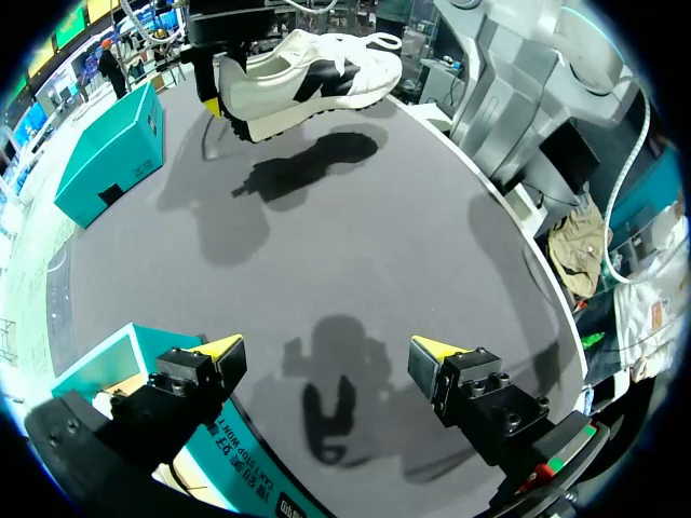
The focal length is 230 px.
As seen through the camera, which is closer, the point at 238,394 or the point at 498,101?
the point at 238,394

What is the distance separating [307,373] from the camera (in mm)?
262

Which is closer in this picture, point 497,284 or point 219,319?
point 219,319

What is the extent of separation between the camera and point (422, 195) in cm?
38.6

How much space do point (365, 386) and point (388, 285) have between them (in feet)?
0.472

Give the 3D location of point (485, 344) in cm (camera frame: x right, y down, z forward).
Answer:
(23.4, 13.8, 29.0)

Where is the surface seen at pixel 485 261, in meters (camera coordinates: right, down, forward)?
(0.262, 0.006, 0.347)

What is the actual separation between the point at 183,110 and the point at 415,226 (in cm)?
73.3

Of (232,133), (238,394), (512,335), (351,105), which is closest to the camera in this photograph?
(238,394)

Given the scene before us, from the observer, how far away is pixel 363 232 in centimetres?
34.5

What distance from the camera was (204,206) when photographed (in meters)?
0.343

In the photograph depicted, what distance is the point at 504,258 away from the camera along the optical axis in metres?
0.354

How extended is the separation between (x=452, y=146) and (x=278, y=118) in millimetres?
438

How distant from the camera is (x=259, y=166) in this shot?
38.3 centimetres

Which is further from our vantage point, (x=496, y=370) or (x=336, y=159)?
(x=336, y=159)

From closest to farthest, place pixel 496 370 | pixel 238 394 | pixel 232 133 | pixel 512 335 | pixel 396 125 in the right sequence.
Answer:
pixel 496 370 < pixel 238 394 < pixel 512 335 < pixel 232 133 < pixel 396 125

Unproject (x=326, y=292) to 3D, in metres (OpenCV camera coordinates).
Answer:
(-0.015, 0.047, 0.306)

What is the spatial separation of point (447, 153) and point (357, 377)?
494 mm

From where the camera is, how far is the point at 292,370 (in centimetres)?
26.2

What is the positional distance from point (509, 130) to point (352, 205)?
0.629 meters

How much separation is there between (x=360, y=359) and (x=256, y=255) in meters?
0.205

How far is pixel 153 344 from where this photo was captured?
156 millimetres

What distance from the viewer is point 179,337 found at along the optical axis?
0.220m
